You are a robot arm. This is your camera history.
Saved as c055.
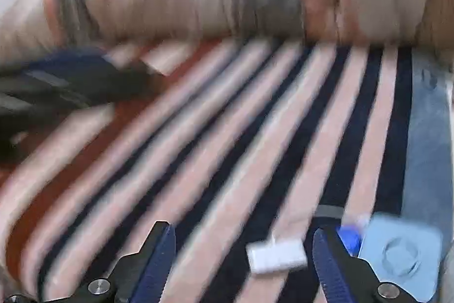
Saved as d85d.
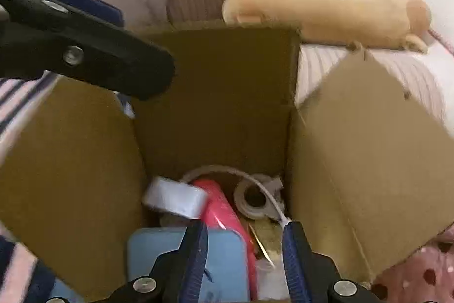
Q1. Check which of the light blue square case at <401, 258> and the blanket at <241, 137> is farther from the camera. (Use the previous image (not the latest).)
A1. The blanket

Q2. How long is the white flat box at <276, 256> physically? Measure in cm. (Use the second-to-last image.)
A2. Around 5.3 cm

